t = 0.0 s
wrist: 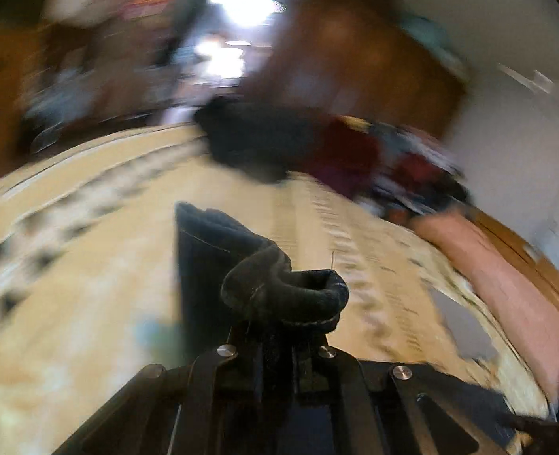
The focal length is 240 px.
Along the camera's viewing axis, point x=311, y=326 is 0.09 m out.
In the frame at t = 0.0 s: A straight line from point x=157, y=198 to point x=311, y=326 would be 0.40 m long.
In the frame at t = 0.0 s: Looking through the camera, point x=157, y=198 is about 0.40 m away.
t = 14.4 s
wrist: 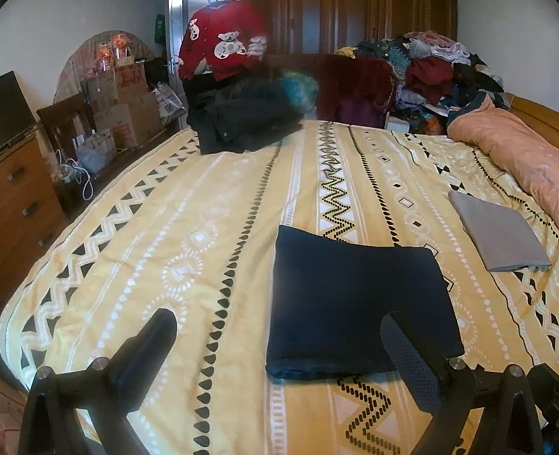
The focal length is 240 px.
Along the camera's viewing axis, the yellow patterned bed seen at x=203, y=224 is 0.52 m out.
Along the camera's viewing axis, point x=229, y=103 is 0.81 m out.
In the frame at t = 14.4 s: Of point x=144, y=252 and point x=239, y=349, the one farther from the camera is point x=144, y=252.
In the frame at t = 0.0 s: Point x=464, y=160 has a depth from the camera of 1.78 m.
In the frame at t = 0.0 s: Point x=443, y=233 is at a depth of 1.22 m.
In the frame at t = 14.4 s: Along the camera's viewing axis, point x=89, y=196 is 1.14 m out.
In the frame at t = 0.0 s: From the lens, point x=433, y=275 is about 1.01 m away.
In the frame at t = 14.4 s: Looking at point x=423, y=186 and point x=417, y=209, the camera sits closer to point x=417, y=209.
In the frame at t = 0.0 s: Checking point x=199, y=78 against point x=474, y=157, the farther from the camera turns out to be point x=199, y=78.
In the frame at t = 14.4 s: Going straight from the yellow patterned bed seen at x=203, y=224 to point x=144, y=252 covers 0.15 m.
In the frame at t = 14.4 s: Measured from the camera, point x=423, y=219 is 0.57 m away.
